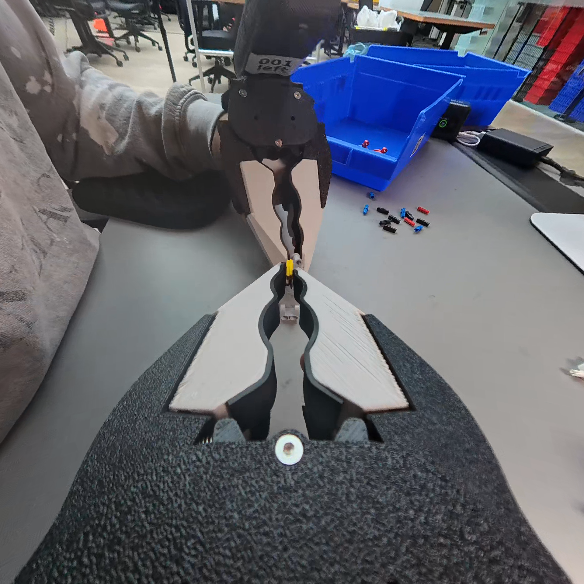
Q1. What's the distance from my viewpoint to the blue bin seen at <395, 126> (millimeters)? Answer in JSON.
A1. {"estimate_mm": 521}

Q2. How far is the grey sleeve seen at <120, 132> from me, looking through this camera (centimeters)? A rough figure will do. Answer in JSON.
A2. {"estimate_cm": 27}

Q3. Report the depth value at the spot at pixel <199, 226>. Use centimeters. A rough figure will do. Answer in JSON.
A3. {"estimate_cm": 28}

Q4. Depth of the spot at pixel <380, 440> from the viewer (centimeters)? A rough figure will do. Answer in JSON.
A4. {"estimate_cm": 6}

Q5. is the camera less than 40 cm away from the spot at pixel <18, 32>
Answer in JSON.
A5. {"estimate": true}

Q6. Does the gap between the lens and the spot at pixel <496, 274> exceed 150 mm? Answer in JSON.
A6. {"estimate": true}

